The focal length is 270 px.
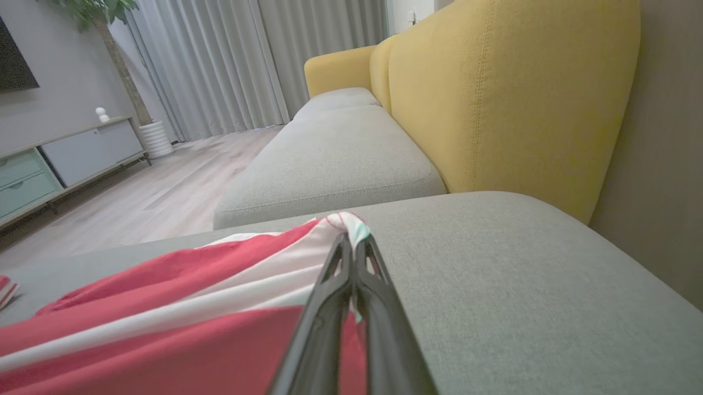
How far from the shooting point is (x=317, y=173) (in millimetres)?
660

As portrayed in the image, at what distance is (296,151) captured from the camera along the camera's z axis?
83.2 centimetres

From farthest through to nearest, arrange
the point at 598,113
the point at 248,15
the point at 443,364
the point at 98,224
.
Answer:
1. the point at 248,15
2. the point at 98,224
3. the point at 598,113
4. the point at 443,364

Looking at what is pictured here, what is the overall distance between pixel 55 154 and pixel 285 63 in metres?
2.420

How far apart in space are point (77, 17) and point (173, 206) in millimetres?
2464

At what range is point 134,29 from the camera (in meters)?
3.034

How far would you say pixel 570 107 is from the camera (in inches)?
18.31

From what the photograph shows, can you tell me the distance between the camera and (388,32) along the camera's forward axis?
3.102 meters

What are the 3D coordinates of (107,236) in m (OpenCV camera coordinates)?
(-1.335, 0.095, 1.439)

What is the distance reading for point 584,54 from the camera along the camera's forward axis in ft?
1.395

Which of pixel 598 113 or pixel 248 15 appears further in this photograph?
pixel 248 15

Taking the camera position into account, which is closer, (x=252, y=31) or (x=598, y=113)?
(x=598, y=113)

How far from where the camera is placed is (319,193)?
1.993 ft

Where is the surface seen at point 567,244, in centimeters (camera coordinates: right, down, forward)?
(24.1, 2.9, 29.8)

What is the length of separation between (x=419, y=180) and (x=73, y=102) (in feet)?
10.824

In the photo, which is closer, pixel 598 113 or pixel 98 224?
pixel 598 113

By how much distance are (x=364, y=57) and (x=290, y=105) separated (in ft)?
4.505

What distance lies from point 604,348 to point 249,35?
12.829 ft

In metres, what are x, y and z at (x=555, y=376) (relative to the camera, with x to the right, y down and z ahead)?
(0.140, 0.108, 0.180)

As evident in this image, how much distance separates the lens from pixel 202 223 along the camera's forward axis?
137.6 cm

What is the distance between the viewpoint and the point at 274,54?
3.212 meters

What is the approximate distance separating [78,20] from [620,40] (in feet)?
12.980

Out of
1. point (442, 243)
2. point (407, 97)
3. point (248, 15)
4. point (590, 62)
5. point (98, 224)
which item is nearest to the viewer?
point (442, 243)
